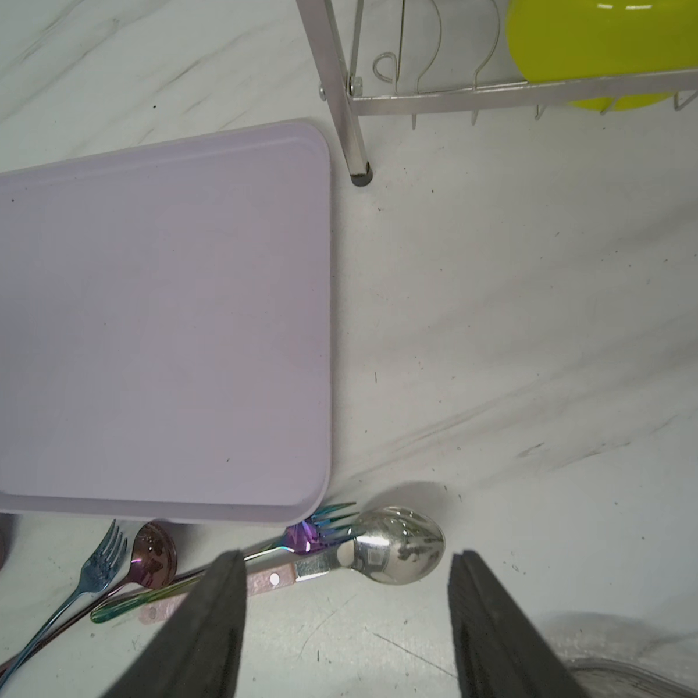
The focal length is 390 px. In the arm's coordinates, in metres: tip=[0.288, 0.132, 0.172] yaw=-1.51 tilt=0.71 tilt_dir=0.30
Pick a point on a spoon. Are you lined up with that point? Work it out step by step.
Spoon: at (152, 570)
Going straight down, the gripper lands at: (404, 495)
Offset right in the picture: about -0.166 m
Offset up in the picture: about -0.048 m
Picture right, in the arm's axes = (cos(yaw), sin(yaw)) = (cos(-1.51), sin(-1.51)) = (0.061, -0.998)
Picture up, in the arm's axes = (-sin(yaw), cos(yaw)) = (0.998, 0.061)
Move = offset right * picture right + offset up * picture up = -0.166 * (0.061, -0.998) + (-0.048) * (0.998, 0.061) = (-0.058, 0.163) m
Goal = tip + move = (0.288, 0.132) + (-0.058, 0.163) = (0.230, 0.295) m
Distance to move = sqrt((-0.058)^2 + 0.163^2) = 0.173 m
Lined up (within 0.02 m)? 0.173 >= 0.02, so no
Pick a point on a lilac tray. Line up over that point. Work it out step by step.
Lilac tray: at (117, 379)
Going straight down, the gripper lands at: (404, 495)
Offset right in the picture: about -0.215 m
Offset up in the picture: about 0.072 m
Picture right, in the arm's axes = (cos(yaw), sin(yaw)) = (cos(-1.51), sin(-1.51)) = (0.061, -0.998)
Picture up, in the arm's axes = (-sin(yaw), cos(yaw)) = (0.998, 0.061)
Move = offset right * picture right + offset up * picture up = -0.215 * (0.061, -0.998) + 0.072 * (0.998, 0.061) = (0.059, 0.219) m
Goal = tip + move = (0.288, 0.132) + (0.059, 0.219) = (0.347, 0.351) m
Distance to move = sqrt(0.059^2 + 0.219^2) = 0.227 m
Lined up to begin with (within 0.02 m)? 0.227 >= 0.02, so no
